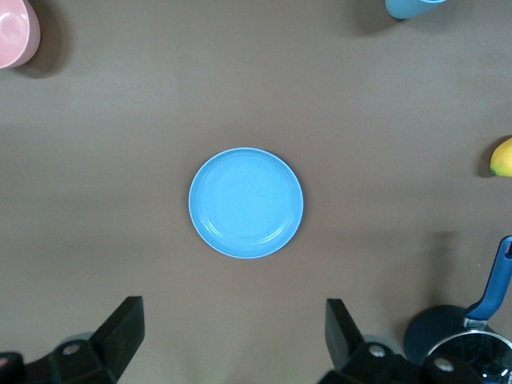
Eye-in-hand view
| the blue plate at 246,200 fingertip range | 39 centimeters |
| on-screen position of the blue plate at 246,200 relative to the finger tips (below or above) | above |
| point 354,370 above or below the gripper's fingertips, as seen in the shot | below |
